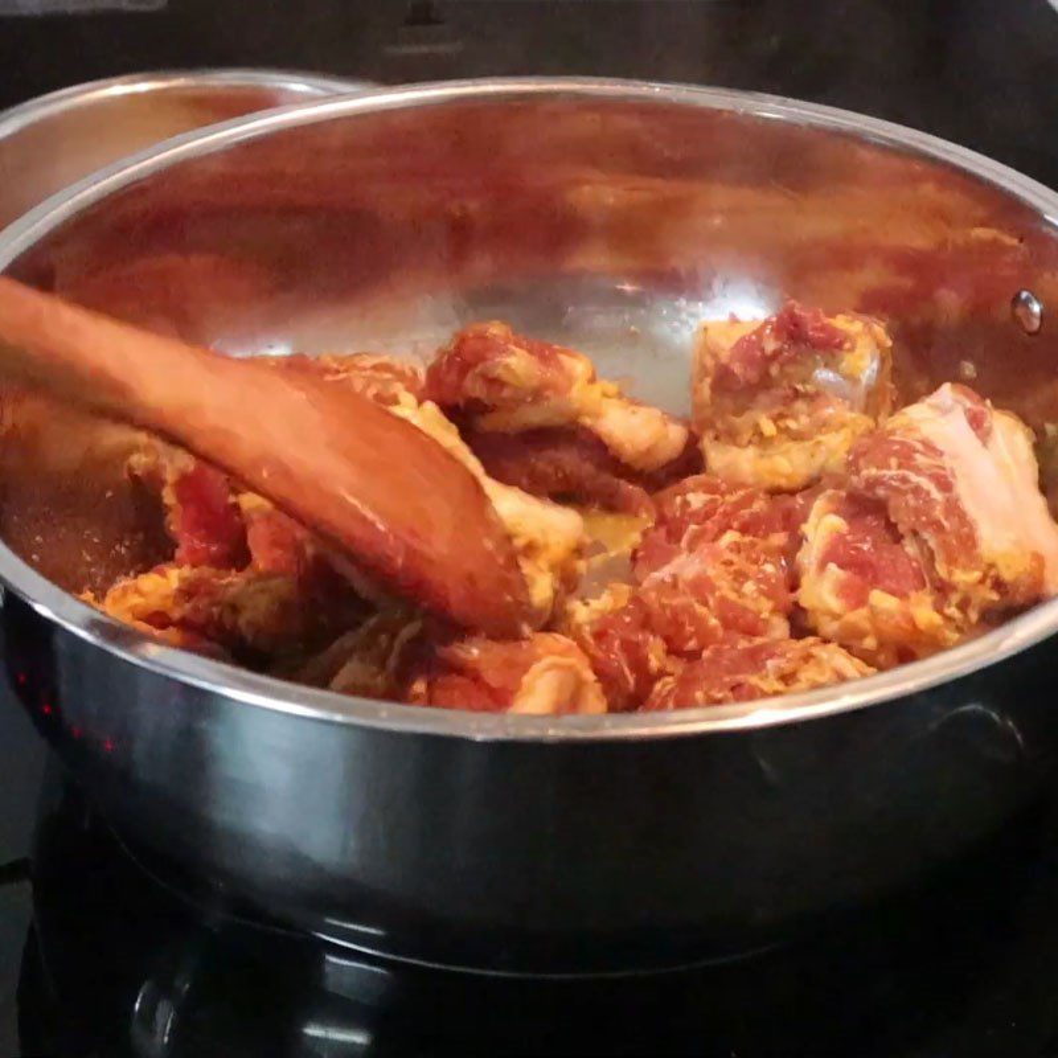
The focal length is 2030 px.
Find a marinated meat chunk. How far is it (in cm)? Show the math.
Location: (229, 607)
Edge pixels: (89, 599), (359, 620)
Size in the image = sqrt((359 - 89)^2 + (620 - 599)^2) = 271 px
Physical size ≈ 6.8 cm
Depth = focal length * physical size / size in the image = 2030 * 6.8 / 271 = 50.9 cm
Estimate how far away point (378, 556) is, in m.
0.465
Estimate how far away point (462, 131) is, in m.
0.613
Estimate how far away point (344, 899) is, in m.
0.418
